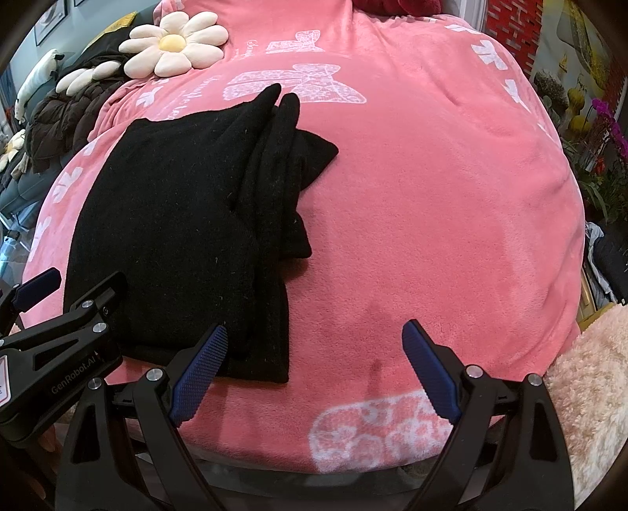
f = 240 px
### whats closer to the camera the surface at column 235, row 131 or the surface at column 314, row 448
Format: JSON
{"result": "surface at column 314, row 448"}

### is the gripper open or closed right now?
Open, fingers spread apart

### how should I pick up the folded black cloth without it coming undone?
Pinch all layers together, lift slowly

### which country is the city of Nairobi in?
Kenya

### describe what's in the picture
A folded black cloth lies on a pink blanket with white patterns, with black gripper fingers in front and flower-shaped cushions at the upper left.

